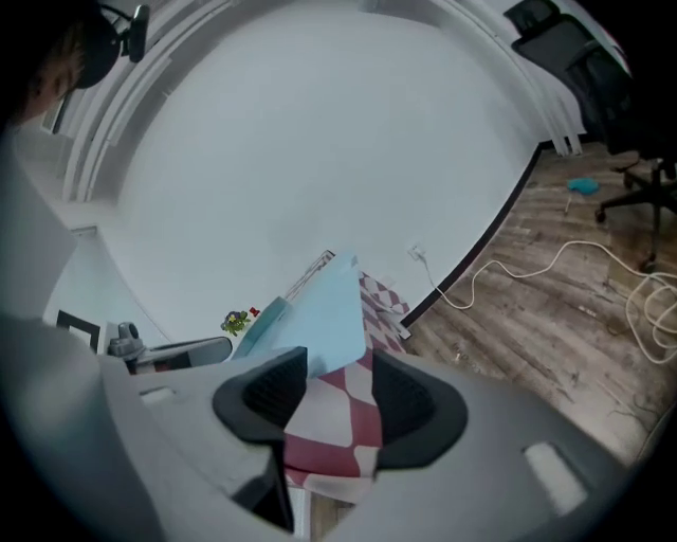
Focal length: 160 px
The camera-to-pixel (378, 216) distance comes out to 0.821 meters.
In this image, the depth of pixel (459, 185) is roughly 0.784 meters.
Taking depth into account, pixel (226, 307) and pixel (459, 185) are 1.685 meters apart.
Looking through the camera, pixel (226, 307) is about 0.919 meters away.
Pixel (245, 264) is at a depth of 0.849 meters.
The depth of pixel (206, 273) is 0.847 meters.
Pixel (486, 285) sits 0.776 meters from the camera.
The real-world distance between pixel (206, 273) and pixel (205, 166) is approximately 0.657 meters.
